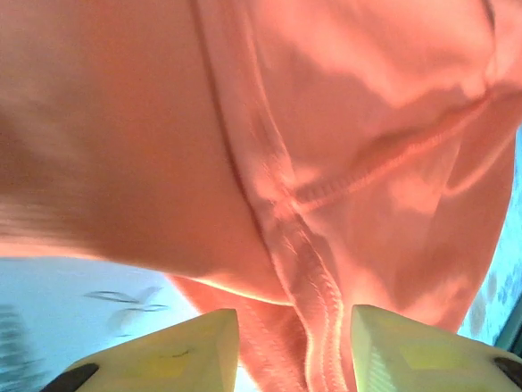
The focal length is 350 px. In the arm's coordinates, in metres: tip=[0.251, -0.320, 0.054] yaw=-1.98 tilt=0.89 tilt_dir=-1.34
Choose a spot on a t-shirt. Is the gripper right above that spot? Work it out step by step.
T-shirt: at (294, 251)
Going straight down, the gripper lands at: (220, 299)
Offset right in the picture ~ 0.030 m
Offset up in the picture ~ 0.014 m
Picture right, in the arm's axes = (cos(yaw), sin(yaw)) = (cos(-1.98), sin(-1.98)) = (-0.398, -0.917)
Picture up, in the arm's axes = (-sin(yaw), cos(yaw)) = (0.917, -0.398)
Move = offset right * picture right + offset up * picture up = 0.030 * (-0.398, -0.917) + 0.014 * (0.917, -0.398) = (0.001, -0.033) m
New position = tip + move = (0.251, -0.320) + (0.001, -0.033) = (0.252, -0.353) m
Distance to move = sqrt(0.001**2 + (-0.033)**2) = 0.033 m
Lined up (within 0.02 m)? 0.033 >= 0.02, so no
